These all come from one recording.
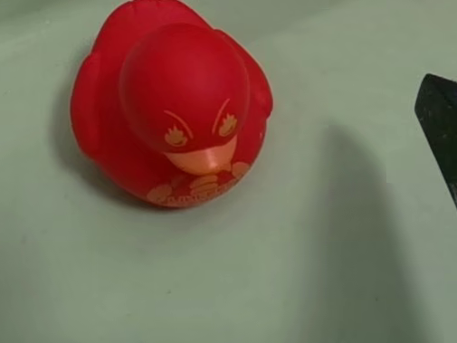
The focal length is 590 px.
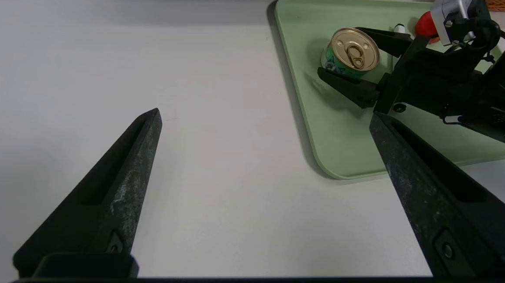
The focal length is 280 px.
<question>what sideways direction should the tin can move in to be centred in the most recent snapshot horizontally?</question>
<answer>left</answer>
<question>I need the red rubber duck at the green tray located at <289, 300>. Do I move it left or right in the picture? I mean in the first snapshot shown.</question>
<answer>right</answer>
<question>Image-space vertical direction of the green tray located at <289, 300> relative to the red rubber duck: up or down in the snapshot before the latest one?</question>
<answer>down</answer>
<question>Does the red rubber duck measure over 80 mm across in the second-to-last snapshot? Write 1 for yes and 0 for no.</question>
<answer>0</answer>
